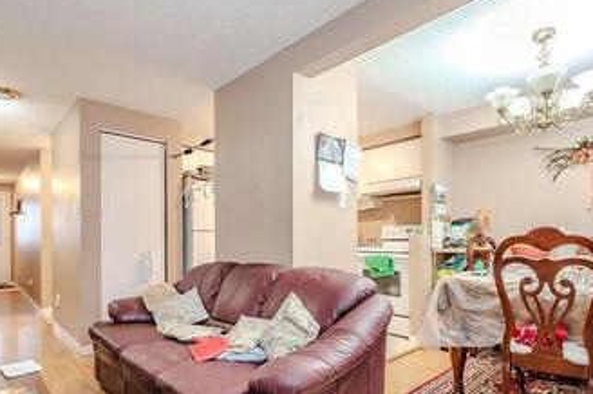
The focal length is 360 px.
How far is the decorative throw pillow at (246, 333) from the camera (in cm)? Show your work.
Edge pixels: (229, 346), (271, 320)
Real size ≈ 28.3 cm
Size in pixels = √((271 - 229)² + (346 - 320)²) = 49 px
Depth = focal length · real size / size in pixels = 360 · 28.3 / 49 = 207.9 cm
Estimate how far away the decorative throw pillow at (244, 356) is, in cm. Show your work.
Edge pixels: (215, 358), (267, 357)
Real size ≈ 27.5 cm
Size in pixels = √((267 - 215)² + (358 - 357)²) = 52 px
Depth = focal length · real size / size in pixels = 360 · 27.5 / 52 = 190.4 cm
